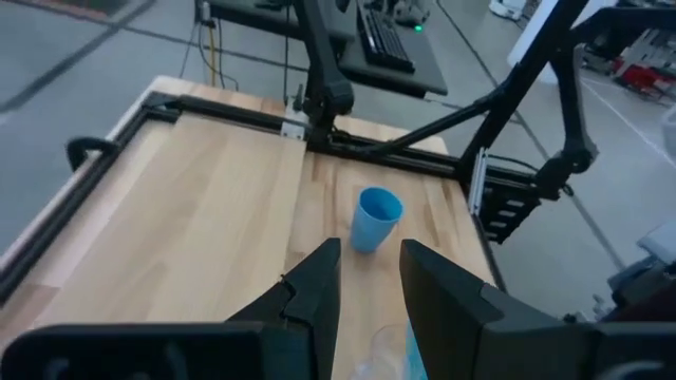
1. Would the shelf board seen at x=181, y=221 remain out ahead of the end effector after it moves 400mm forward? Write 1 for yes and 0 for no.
0
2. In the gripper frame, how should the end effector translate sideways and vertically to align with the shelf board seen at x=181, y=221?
left 19.0cm, down 10.4cm
